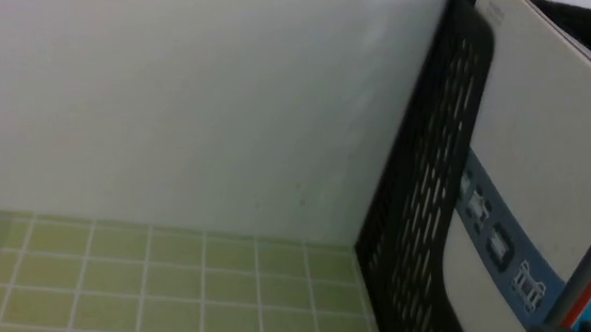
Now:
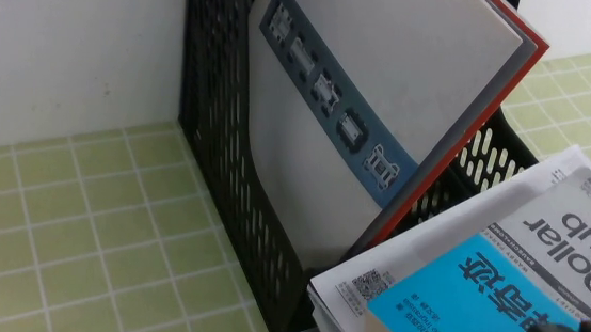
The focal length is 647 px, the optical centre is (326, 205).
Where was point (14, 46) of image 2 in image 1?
[243, 137]
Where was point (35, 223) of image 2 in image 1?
[209, 301]
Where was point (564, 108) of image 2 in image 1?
out of view
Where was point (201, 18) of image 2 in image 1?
[413, 144]
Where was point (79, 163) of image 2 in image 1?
[259, 260]
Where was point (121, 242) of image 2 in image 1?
out of view
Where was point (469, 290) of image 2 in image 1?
out of view
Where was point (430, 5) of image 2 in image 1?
out of view
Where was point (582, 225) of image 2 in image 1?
out of view
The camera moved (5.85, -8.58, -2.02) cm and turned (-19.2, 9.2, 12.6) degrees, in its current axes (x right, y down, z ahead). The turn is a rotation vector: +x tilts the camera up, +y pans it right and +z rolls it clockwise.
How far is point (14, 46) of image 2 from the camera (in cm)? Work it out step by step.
In image 1: (243, 137)
Lens distortion: small
With the camera's turn undone = (243, 137) rotated by (19.2, -9.2, -12.6) degrees = (80, -69)
Disparity in y = -69 - 46 = -115 px
Pixels from centre = -69 - 205 = -274 px
Depth = (focal length × move down - pixels from centre × move ahead) / disparity = (647 × (-8.58) - (-274) × (-2.02)) / (-115) = (-5551.26 - 553.48) / (-115) = -6104.74 / (-115) = 53.1 cm
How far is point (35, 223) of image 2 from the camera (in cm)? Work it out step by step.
In image 1: (209, 301)
Lens distortion: small
With the camera's turn undone = (209, 301) rotated by (19.2, -9.2, -12.6) degrees = (98, 119)
Disparity in y = 119 - 223 = -104 px
Pixels from centre = 119 - 205 = -86 px
Depth = (focal length × move down - pixels from centre × move ahead) / disparity = (647 × (-8.58) - (-86) × (-2.02)) / (-104) = (-5551.26 - 173.72) / (-104) = -5724.98 / (-104) = 55.0 cm
